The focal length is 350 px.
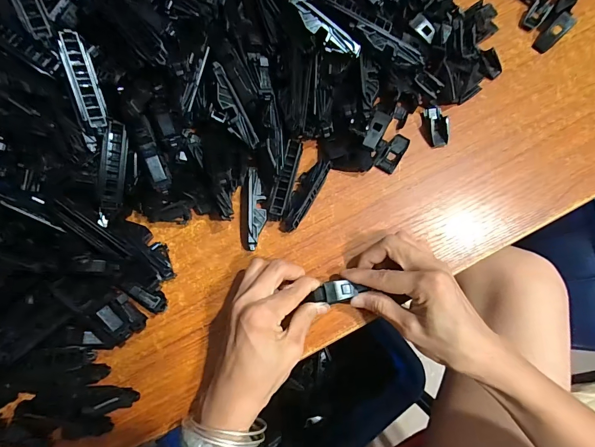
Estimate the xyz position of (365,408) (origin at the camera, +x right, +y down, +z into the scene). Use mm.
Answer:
(127, 344, 651)

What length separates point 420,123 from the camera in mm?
359

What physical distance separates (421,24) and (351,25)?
0.08 m

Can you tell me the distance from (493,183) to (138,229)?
346 millimetres

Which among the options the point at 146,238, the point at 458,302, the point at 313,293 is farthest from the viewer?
the point at 146,238

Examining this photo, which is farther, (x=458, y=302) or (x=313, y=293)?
(x=313, y=293)

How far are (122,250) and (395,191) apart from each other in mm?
254

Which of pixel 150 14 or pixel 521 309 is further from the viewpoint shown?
pixel 521 309

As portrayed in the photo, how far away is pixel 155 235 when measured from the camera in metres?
0.34

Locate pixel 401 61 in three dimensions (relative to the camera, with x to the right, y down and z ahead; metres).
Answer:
(0.099, -0.155, 0.333)

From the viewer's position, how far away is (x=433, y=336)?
0.843 feet

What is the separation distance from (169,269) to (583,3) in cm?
52.3

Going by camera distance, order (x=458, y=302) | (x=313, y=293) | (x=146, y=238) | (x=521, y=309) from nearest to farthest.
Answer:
(x=458, y=302), (x=313, y=293), (x=146, y=238), (x=521, y=309)

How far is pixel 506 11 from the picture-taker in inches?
15.15

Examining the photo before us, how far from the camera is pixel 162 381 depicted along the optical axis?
0.998ft

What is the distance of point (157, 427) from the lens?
0.29m

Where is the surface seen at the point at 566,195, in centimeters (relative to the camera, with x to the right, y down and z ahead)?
(25.9, -2.7, 33.7)

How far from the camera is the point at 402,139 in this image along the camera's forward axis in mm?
351

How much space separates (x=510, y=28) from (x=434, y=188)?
0.21 m

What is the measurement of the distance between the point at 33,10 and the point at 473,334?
1.333 ft

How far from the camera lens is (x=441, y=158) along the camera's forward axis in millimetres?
349

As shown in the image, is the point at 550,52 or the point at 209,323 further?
the point at 550,52

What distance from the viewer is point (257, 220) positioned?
32.4cm
